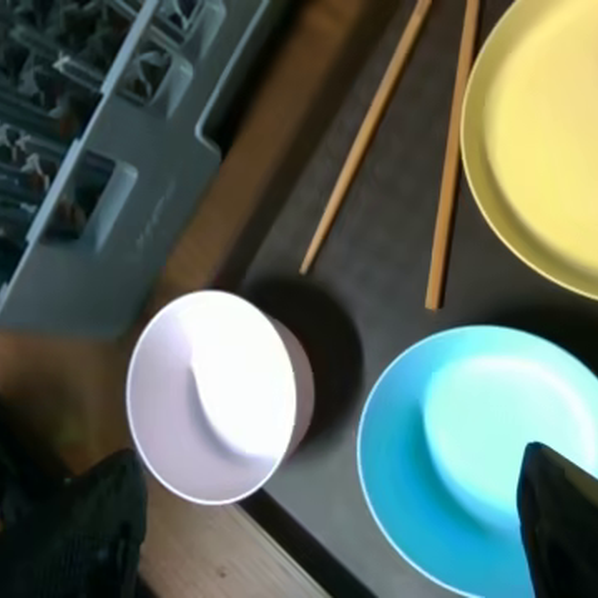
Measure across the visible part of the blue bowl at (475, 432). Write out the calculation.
True span ≈ 12.0 cm
Edge pixels: (390, 543), (586, 366)
Span in the image = sqrt((586 - 390)^2 + (543 - 366)^2) = 264 px
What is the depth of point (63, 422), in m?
0.427
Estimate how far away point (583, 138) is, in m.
0.271
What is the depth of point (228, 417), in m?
0.352
